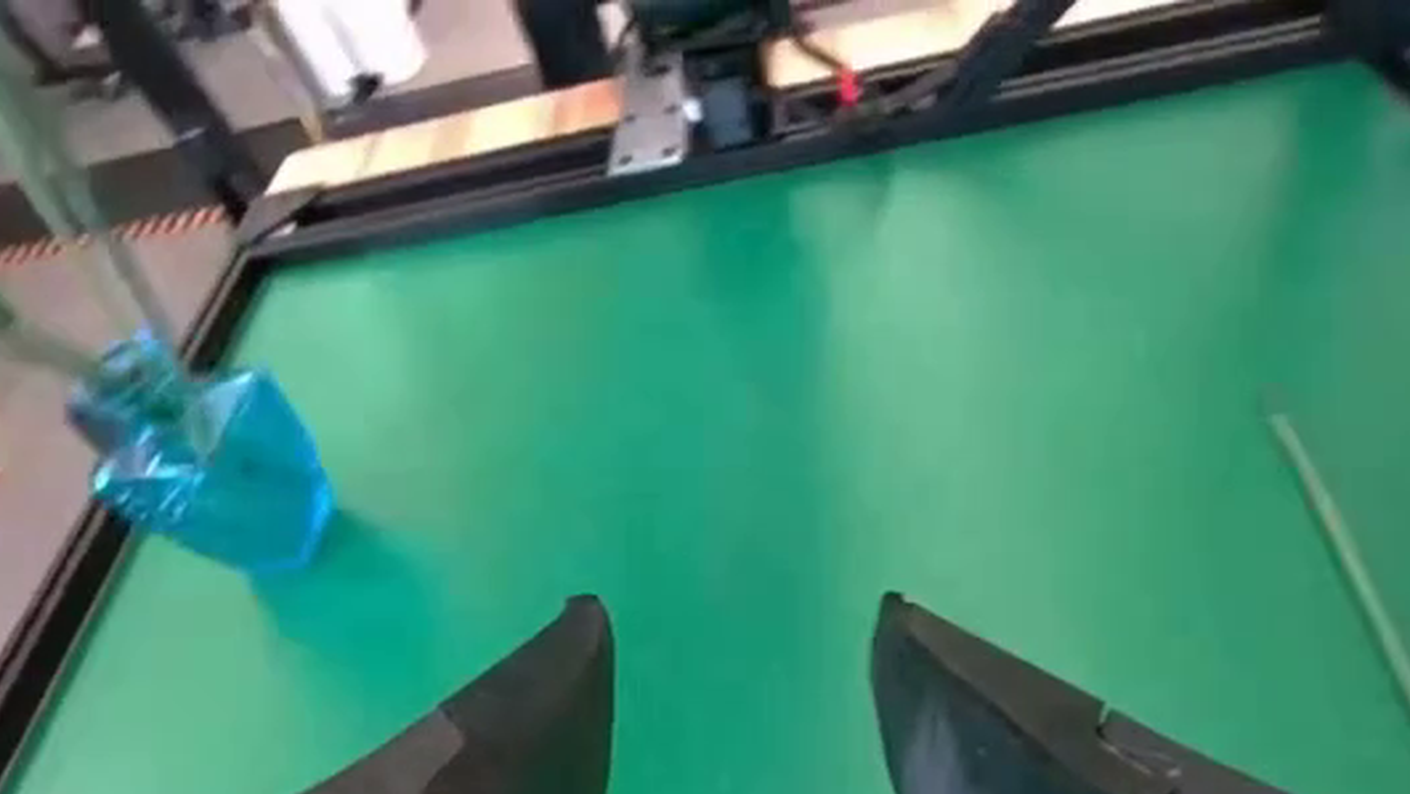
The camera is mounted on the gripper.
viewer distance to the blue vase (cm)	38
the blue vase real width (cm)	8
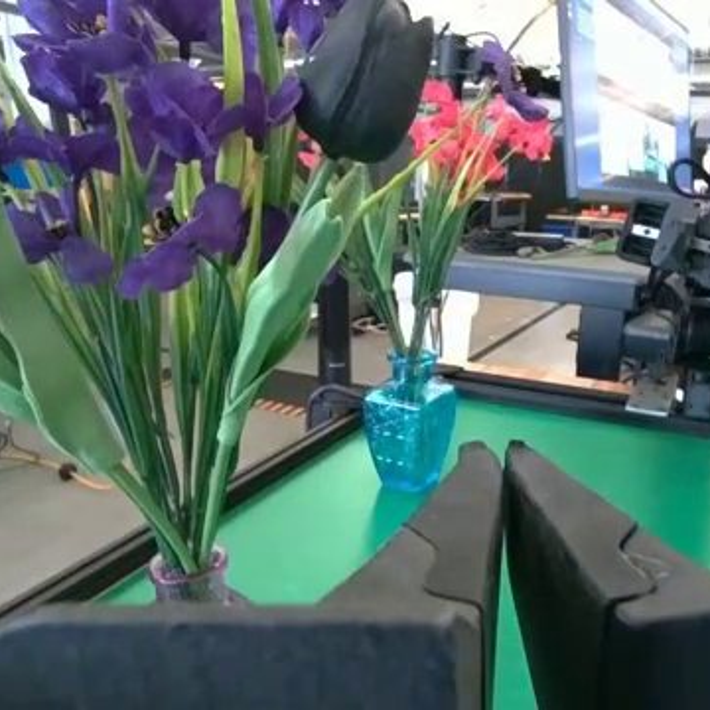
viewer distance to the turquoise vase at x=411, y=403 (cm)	56
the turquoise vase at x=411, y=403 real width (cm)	8
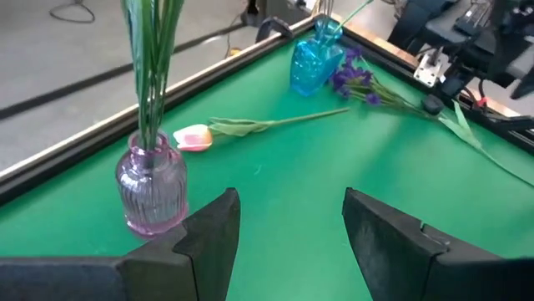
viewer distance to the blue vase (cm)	45
